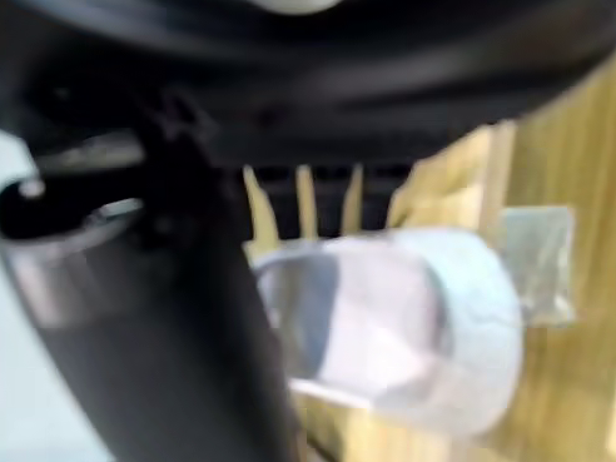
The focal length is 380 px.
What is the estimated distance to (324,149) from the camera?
0.215 ft

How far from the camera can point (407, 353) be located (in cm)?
12.9

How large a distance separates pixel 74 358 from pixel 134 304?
0.053 ft

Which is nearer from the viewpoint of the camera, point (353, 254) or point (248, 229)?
point (248, 229)

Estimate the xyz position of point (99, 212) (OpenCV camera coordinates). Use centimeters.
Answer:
(-3.5, -0.3, 6.5)

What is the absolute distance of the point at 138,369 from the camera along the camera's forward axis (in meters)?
0.066

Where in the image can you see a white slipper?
(396,327)

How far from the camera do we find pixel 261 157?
0.068m

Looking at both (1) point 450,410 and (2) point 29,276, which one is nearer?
(2) point 29,276

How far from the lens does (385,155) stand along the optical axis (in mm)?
70

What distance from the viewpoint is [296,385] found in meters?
0.144

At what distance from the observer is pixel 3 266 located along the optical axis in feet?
0.207

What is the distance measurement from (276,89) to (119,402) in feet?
0.201

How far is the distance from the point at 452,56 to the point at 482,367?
117mm

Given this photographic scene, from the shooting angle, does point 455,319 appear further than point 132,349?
Yes

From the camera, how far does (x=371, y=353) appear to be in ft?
0.438

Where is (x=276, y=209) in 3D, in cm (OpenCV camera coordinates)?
(-1.1, -0.7, 13.3)

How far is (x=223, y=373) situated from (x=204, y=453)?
20 mm
